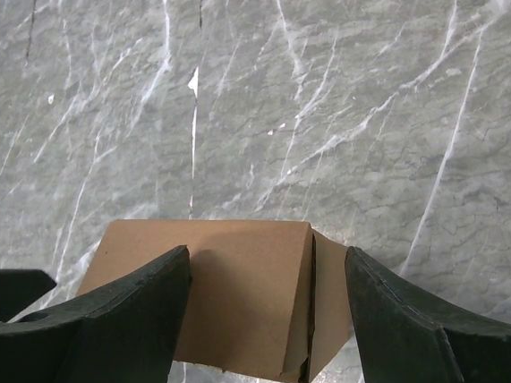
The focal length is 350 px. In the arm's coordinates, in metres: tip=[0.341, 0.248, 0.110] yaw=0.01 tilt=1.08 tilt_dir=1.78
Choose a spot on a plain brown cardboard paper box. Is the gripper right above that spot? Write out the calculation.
Plain brown cardboard paper box: pixel (268, 276)
Spot straight below the gripper: (267, 256)
Offset right in the picture ≈ 0.004 m
Offset up in the picture ≈ -0.008 m
Picture right, in the arm's axes = (cos(yaw), sin(yaw)) = (cos(0.01), sin(0.01)) = (1.000, 0.010)
Picture up, in the arm's axes = (-sin(yaw), cos(yaw)) = (-0.010, 1.000)
Move = offset right × picture right + offset up × picture up = 0.004 × (1.000, 0.010) + (-0.008) × (-0.010, 1.000) = (0.004, -0.008) m
Goal = tip + move = (0.341, 0.248) + (0.004, -0.008) = (0.345, 0.240) m
Distance to move = √(0.004² + (-0.008)²) = 0.009 m
Lined up (within 0.02 m)? 0.009 < 0.02, so yes
